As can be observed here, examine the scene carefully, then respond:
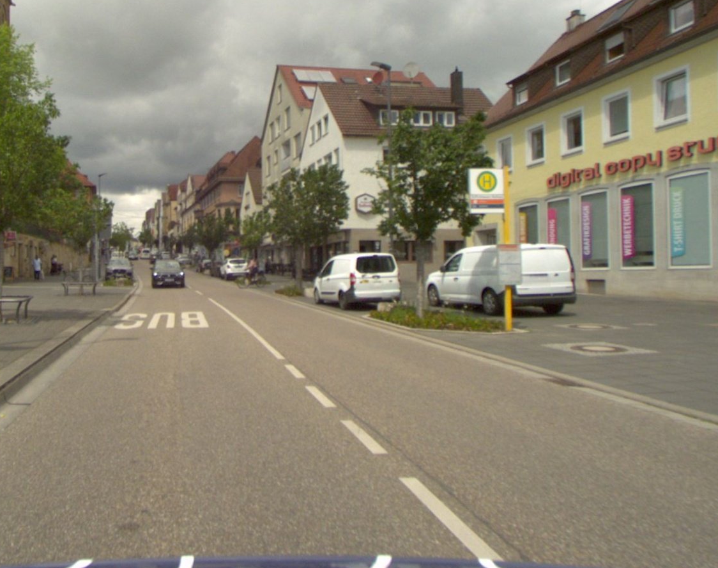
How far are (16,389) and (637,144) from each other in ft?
68.6

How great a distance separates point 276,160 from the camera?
5102 cm

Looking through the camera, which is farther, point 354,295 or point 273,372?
point 354,295

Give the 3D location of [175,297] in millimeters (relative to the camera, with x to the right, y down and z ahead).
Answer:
(-8057, 596, 24093)

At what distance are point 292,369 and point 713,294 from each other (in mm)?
15177

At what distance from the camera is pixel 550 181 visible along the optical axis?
25.8 m

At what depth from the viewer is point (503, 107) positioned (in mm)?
31003

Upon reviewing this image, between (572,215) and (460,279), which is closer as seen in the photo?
(460,279)

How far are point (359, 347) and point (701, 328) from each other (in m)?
7.33

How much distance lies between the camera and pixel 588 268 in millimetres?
24200

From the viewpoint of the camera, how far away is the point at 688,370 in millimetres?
9900

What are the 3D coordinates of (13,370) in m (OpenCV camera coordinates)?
(-4.72, 1.22, 7.06)

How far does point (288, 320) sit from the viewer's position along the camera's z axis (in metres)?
15.4

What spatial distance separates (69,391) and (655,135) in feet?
65.4

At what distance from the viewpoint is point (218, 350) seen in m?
10.1

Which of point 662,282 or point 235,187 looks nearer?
point 662,282

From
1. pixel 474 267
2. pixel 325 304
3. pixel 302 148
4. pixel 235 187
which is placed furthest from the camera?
pixel 235 187

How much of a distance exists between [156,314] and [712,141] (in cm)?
1643

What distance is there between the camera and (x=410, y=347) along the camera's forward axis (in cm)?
1174

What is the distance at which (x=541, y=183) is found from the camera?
86.5ft

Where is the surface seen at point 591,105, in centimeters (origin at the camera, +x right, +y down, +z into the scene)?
(761, -634, 2378)

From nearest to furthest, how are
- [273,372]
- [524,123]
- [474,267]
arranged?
[273,372] < [474,267] < [524,123]

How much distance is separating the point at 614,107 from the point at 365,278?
11.3 m
